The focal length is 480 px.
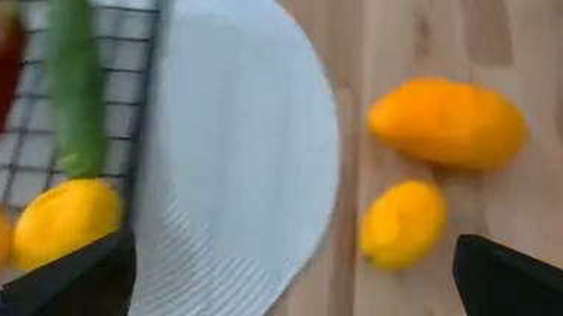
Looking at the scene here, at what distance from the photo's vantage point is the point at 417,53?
1.353 ft

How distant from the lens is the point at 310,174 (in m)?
0.355

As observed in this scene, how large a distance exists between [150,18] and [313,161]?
0.584 ft

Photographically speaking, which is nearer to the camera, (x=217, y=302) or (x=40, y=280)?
(x=40, y=280)

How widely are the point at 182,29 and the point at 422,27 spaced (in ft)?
0.684

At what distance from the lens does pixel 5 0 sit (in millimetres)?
341

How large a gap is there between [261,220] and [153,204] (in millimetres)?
77

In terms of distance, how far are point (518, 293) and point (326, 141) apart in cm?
28.4

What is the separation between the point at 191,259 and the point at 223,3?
0.714 ft

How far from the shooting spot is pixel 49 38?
329mm

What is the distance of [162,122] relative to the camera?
1.161 feet

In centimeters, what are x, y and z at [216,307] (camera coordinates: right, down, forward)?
(-4.3, 9.9, 30.9)

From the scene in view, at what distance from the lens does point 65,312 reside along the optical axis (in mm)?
72

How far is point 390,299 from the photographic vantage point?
0.330 m

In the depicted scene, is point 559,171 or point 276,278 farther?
point 559,171

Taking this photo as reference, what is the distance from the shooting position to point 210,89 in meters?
0.370

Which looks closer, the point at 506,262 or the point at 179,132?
the point at 506,262

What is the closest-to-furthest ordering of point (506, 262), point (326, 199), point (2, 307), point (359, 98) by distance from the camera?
point (2, 307) → point (506, 262) → point (326, 199) → point (359, 98)

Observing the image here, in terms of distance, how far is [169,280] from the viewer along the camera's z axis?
1.021ft

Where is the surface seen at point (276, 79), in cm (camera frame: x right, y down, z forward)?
(-0.4, -6.2, 38.2)

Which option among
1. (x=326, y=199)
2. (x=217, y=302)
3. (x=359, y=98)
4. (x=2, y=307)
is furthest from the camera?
(x=359, y=98)

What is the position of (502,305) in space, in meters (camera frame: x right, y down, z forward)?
(0.042, 0.028, 0.091)

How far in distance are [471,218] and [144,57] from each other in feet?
0.922
